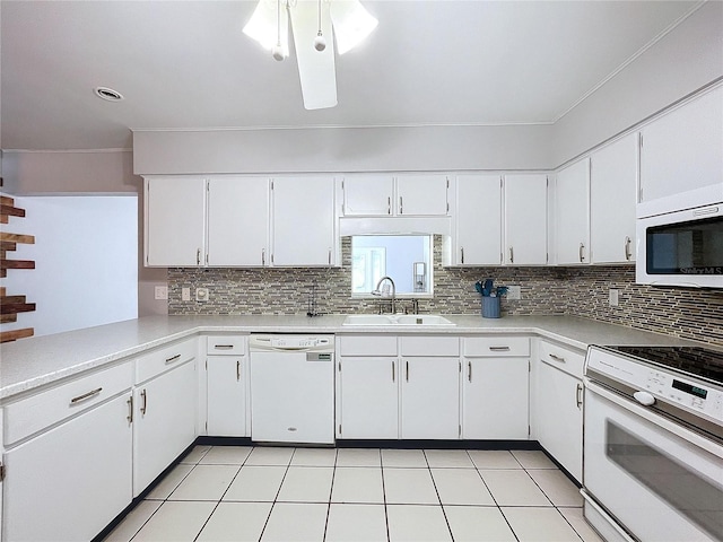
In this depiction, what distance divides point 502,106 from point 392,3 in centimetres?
124

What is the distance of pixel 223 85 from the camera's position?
206 centimetres

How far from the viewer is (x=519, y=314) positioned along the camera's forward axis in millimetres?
2920

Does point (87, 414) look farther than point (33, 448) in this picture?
Yes

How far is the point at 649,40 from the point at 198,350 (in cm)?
317

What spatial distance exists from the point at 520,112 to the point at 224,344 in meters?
2.70

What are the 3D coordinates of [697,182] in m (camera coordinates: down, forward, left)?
(-0.39, 1.49, -1.47)

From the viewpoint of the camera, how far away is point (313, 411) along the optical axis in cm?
238

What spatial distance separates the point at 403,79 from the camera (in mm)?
1984

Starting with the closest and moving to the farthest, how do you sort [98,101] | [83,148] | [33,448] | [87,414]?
[33,448]
[87,414]
[98,101]
[83,148]

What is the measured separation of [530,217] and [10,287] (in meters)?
4.53

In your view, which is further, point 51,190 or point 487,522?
point 51,190

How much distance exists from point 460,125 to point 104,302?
4.24 m

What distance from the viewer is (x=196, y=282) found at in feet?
9.82

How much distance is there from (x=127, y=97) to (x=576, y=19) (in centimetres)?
257

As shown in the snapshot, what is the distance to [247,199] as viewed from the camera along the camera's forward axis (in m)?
2.72

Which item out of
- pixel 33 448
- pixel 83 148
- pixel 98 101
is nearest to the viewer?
pixel 33 448

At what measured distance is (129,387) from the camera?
1704 mm

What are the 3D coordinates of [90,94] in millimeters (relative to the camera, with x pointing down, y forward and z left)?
(-1111, 2131, 1700)

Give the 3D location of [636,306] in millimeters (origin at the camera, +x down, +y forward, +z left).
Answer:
(232, 2207, -1790)

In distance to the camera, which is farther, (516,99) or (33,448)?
(516,99)

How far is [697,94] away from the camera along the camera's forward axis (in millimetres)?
1499

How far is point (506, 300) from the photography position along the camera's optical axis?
2943 mm
